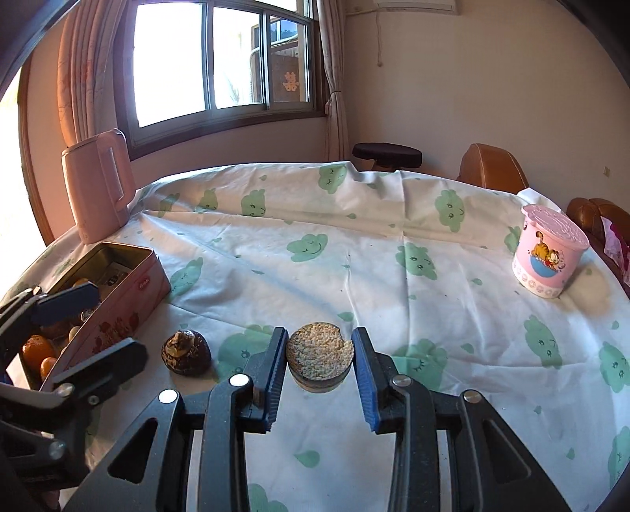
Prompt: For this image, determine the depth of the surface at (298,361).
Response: 10.5 cm

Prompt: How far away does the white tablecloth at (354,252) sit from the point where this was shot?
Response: 26.8 cm

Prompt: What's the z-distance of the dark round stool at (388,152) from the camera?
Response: 166.9 cm

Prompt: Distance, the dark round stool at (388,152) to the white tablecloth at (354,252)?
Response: 174.6 cm

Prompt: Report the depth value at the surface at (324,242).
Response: 28.6 cm

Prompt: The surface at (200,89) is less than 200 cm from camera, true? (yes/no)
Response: Yes

